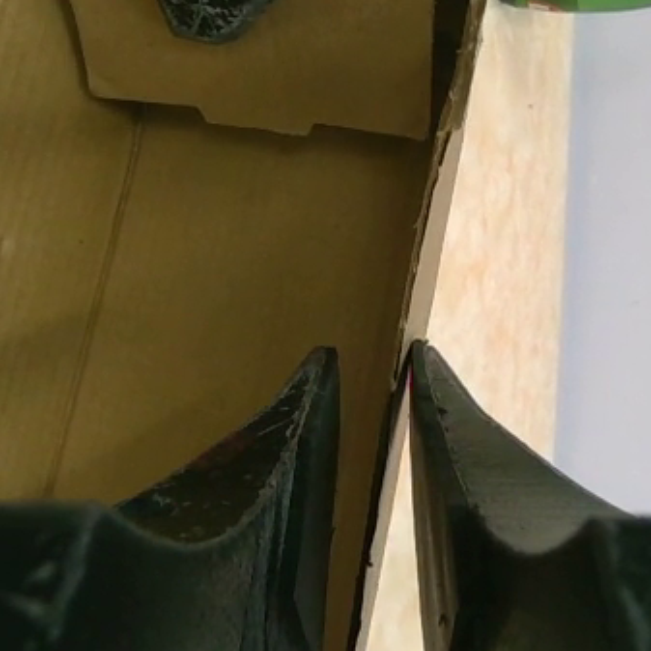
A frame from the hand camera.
Input: Do I correct left or right to get aligned with the cardboard at (43, 284)?
Output: left
Input: How far should the end effector advance along its axis to be level with the cardboard at (43, 284)? No need to be exact.
Output: 0.03 m
